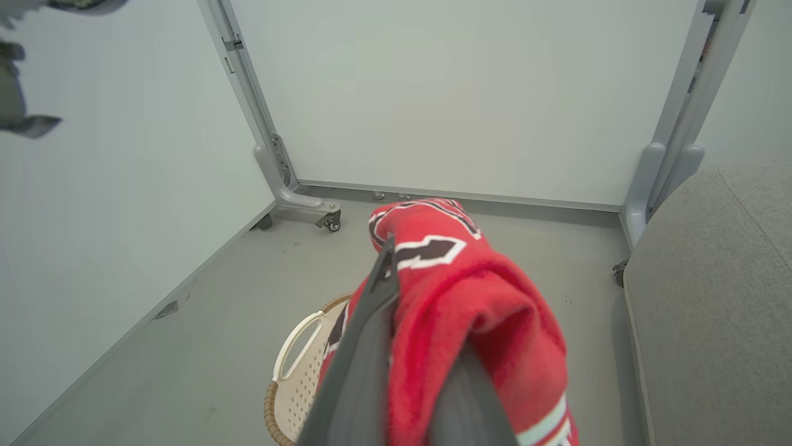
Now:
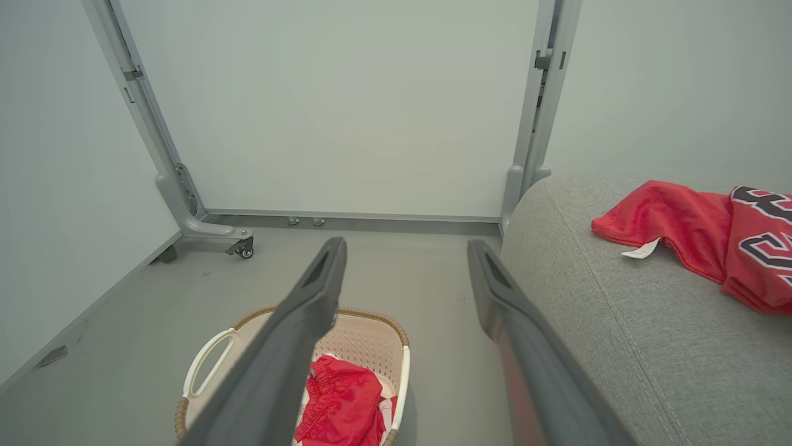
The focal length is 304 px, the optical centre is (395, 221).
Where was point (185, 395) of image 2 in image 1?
[275, 379]
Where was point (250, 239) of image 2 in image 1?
[337, 213]
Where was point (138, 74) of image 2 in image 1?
[238, 44]
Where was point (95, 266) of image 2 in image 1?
[202, 231]
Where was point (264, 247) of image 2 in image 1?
[350, 221]
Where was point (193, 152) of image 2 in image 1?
[287, 123]
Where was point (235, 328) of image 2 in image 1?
[324, 311]
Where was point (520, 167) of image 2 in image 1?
[661, 145]
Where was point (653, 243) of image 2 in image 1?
out of view
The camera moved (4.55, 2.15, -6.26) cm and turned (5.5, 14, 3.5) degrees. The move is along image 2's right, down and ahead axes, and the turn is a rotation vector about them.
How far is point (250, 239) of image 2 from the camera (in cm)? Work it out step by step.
Match in image 1: (337, 213)
Lens distortion: small
With the camera's turn undone = (337, 213) rotated by (-5.5, -14, -3.5) degrees = (255, 249)
Disparity in y = 249 - 239 = 10 px
Pixels from centre = 249 - 221 = 28 px
Depth = (focal length · move down - pixels from centre · move ahead) / disparity = (304 · 2.15 - 28 · (-6.26)) / 10 = (653.6 - (-175.28)) / 10 = 828.88 / 10 = 82.9 cm
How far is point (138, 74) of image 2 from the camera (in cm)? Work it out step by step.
Match in image 1: (238, 44)
Lens distortion: too large to triangulate
Depth by eye ≈ 71.7 cm
